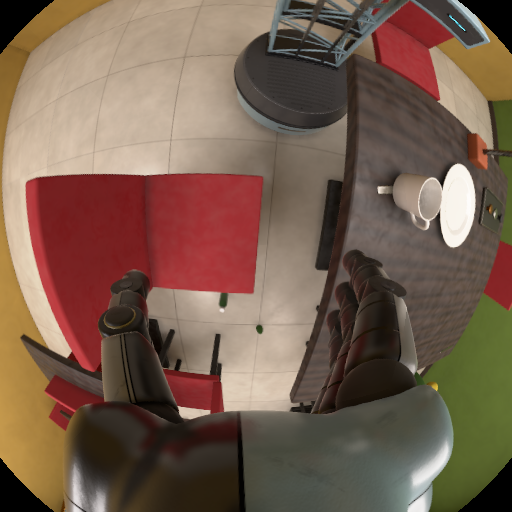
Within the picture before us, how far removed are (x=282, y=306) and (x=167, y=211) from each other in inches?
38.99

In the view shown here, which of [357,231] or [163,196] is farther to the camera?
[163,196]

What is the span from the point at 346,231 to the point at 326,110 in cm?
65.0

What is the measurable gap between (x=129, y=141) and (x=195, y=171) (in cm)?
49.9

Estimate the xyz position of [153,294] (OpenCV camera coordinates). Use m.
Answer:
(-0.719, 0.270, 1.232)

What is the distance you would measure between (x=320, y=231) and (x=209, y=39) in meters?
1.477

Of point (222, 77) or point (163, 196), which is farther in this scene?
point (222, 77)

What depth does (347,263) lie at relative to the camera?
0.464ft

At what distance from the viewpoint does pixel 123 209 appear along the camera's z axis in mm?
465

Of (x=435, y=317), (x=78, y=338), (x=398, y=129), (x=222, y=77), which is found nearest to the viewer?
(x=78, y=338)

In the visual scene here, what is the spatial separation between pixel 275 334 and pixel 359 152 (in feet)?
4.453

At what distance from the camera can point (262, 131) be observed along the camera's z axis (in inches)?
36.68

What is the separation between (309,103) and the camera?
2.090 ft

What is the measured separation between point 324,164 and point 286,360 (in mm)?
1539

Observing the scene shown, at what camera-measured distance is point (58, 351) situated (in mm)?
1487

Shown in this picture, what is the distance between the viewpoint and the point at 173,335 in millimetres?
1306

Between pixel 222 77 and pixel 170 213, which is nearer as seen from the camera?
pixel 170 213

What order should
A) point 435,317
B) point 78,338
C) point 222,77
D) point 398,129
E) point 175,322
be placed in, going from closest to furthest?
point 78,338 → point 398,129 → point 435,317 → point 222,77 → point 175,322

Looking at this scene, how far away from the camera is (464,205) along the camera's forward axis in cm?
35.9

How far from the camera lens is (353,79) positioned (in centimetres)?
26.5

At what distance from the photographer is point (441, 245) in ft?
1.330

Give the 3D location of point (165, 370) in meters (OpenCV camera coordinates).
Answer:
(-0.543, 0.687, 0.953)

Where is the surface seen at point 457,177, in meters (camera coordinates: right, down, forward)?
(0.589, -0.230, 0.321)
